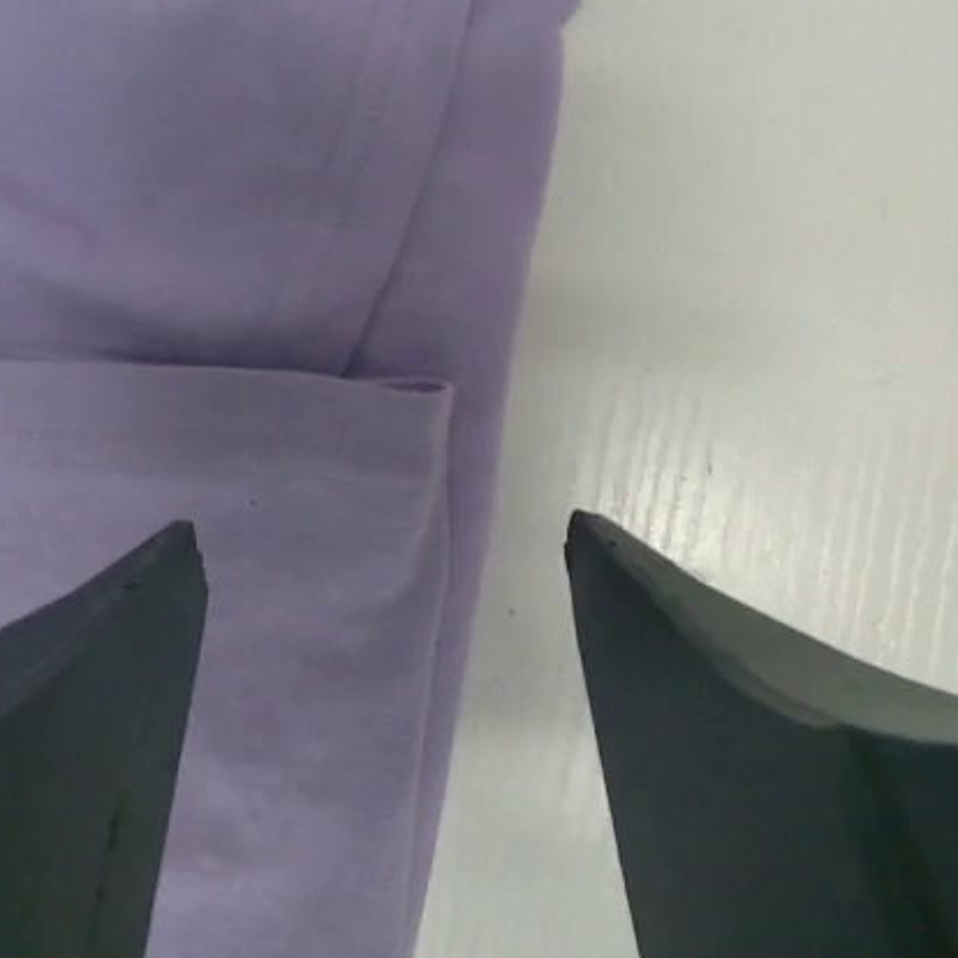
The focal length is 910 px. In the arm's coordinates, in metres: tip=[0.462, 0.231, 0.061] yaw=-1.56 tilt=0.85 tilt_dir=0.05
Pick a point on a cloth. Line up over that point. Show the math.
Cloth: at (24, 139)
Going straight down, the gripper lands at: (399, 508)
Offset right in the image ~ -0.079 m
Offset up in the image ~ 0.079 m
Image right, in the arm's axes = (cos(yaw), sin(yaw)) = (cos(-1.56), sin(-1.56)) = (0.011, -1.000)
Image up, in the arm's axes = (-sin(yaw), cos(yaw)) = (1.000, 0.011)
Move = offset right * image right + offset up * image up = -0.079 * (0.011, -1.000) + 0.079 * (1.000, 0.011) = (0.078, 0.080) m
New position = tip + move = (0.462, 0.231) + (0.078, 0.080) = (0.540, 0.311) m
Length of the move = sqrt(0.078**2 + 0.080**2) = 0.112 m
Lined up before moving (within 0.02 m)? 0.112 >= 0.02, so no
